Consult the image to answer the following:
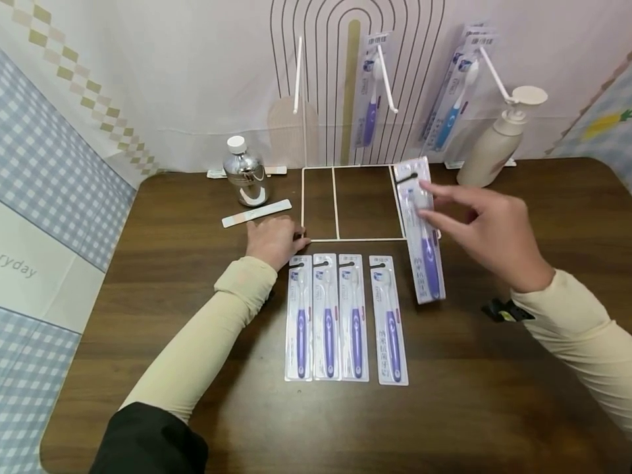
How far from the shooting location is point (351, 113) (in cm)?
57.9

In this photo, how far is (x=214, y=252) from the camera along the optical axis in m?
0.588

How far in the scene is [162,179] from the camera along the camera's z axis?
0.693 m

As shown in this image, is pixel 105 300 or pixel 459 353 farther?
pixel 105 300

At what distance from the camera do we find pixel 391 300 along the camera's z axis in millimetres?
523

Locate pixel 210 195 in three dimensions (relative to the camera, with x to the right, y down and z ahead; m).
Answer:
(-0.228, -0.100, 0.665)

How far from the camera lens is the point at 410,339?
19.19 inches

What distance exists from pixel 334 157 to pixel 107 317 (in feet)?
1.792

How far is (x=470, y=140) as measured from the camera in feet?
2.168

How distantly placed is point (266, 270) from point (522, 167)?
591 millimetres

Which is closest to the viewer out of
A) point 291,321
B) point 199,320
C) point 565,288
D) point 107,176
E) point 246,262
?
point 565,288

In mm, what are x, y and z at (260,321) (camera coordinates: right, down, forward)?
(-92, 155, 518)

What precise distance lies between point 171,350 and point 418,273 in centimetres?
34.2

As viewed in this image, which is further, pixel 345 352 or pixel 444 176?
pixel 444 176

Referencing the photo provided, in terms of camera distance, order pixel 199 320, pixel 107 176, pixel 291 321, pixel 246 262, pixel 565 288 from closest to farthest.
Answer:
pixel 565 288 < pixel 199 320 < pixel 246 262 < pixel 291 321 < pixel 107 176

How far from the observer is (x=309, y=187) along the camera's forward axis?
2.190 feet

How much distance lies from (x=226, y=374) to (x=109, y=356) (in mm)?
197

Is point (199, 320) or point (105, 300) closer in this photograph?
point (199, 320)

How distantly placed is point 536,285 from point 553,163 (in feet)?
1.630

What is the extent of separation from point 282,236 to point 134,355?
0.317 meters

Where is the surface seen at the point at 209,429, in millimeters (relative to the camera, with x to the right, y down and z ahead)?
(-148, 297, 429)

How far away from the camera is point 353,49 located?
48.5 centimetres

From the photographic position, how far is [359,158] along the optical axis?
686 mm
